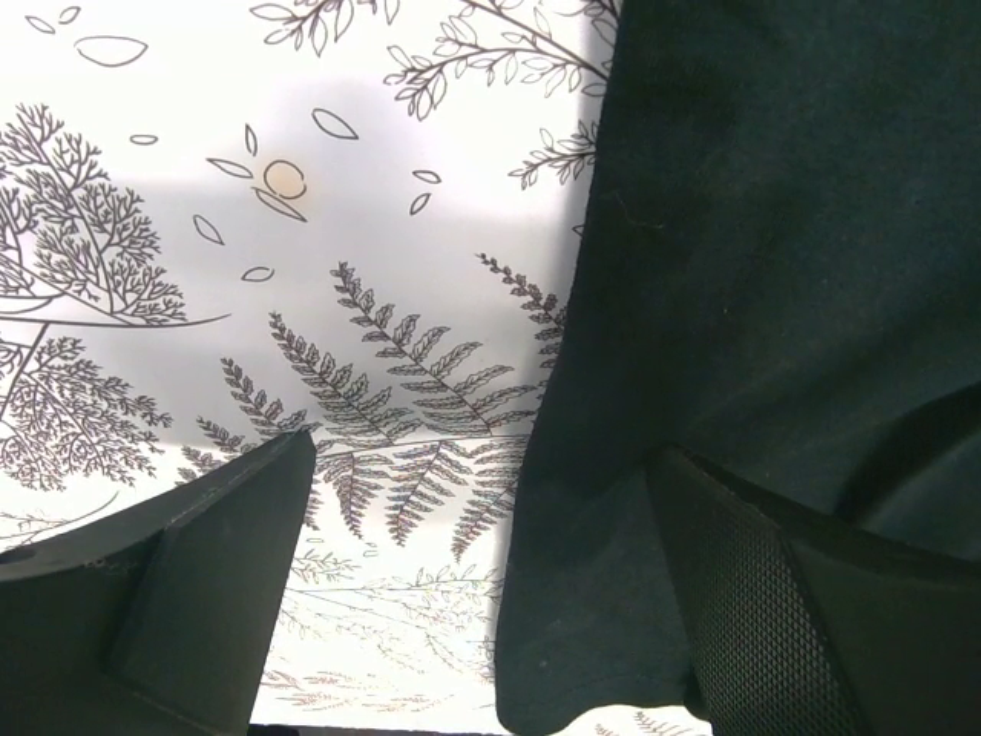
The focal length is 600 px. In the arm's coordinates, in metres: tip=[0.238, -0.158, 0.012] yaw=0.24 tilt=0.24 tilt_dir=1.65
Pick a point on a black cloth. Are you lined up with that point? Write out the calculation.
Black cloth: at (774, 313)
Going straight down, the gripper lands at: (472, 442)
Offset right in the image ≈ 0.061 m
Offset up in the image ≈ 0.042 m
Image right, in the arm's axes = (cos(yaw), sin(yaw)) = (cos(0.24), sin(0.24)) = (0.971, 0.238)
Image up, in the arm's axes = (-sin(yaw), cos(yaw)) = (-0.238, 0.971)
Move = offset right · image right + offset up · image up = 0.061 · (0.971, 0.238) + 0.042 · (-0.238, 0.971) = (0.049, 0.055) m
Goal = tip + move = (0.238, -0.158) + (0.049, 0.055) = (0.287, -0.103) m
Length of the move = √(0.049² + 0.055²) = 0.074 m
Lined up (within 0.02 m)? 0.074 ≥ 0.02, so no
